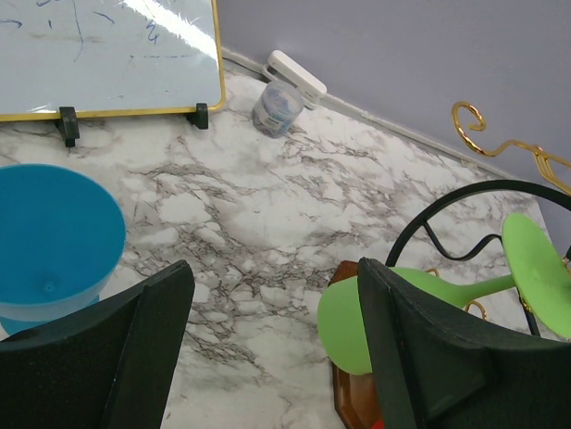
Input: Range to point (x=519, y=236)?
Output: 0.205m
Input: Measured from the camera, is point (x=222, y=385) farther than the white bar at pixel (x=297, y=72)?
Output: no
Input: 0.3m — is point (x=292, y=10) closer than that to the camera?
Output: no
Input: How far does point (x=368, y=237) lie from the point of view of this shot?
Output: 0.543m
